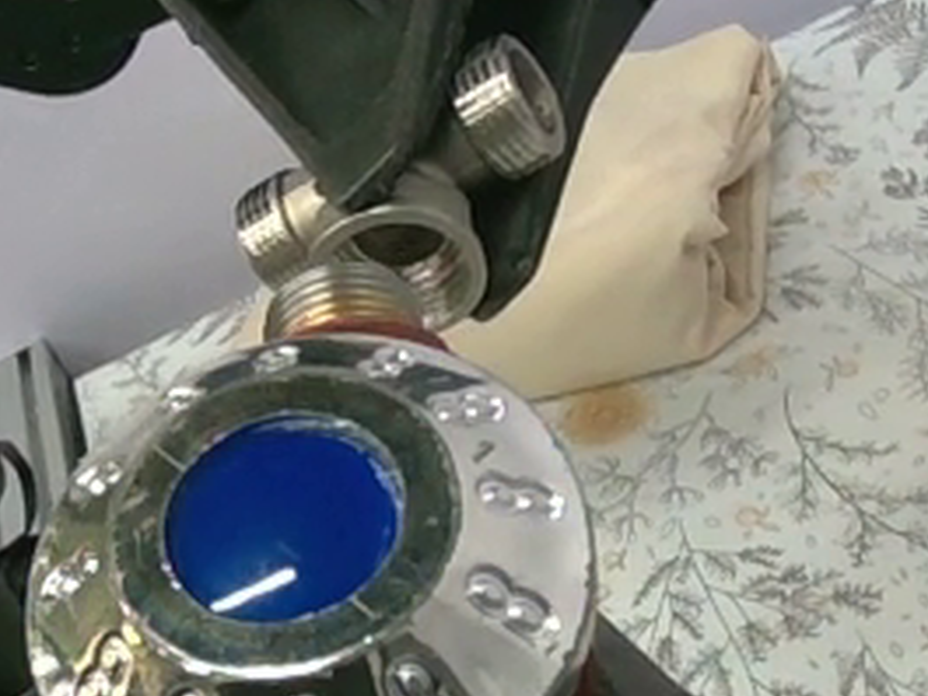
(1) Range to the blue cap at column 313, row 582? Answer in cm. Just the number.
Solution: 8.3
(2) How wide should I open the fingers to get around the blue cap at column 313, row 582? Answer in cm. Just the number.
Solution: 1.5
